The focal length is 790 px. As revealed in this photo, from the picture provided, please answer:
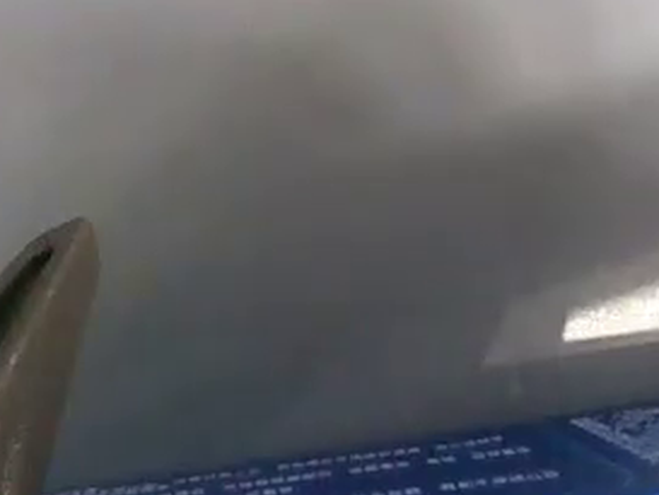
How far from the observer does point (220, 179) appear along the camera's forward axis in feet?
0.548

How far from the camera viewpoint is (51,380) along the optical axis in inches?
4.21

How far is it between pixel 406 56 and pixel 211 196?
2.05 inches

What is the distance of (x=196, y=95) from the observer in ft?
0.557

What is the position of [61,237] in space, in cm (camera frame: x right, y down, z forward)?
(-3.9, -0.1, 11.8)

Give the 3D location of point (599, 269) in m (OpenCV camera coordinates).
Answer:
(0.058, 0.005, 0.168)

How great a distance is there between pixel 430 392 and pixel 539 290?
32 mm

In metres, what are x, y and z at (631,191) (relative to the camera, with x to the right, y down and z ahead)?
(0.066, -0.012, 0.172)

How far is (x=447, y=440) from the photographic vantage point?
0.525ft

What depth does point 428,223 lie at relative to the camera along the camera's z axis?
16.7 cm

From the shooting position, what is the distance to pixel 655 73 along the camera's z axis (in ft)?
0.580

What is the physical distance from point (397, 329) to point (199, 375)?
0.042 m

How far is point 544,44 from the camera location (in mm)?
176

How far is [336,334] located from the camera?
165 mm

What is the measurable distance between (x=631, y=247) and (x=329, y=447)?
0.255 feet

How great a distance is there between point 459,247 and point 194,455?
0.231ft

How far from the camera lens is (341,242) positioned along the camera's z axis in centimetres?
16.6

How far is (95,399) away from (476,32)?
0.113 meters
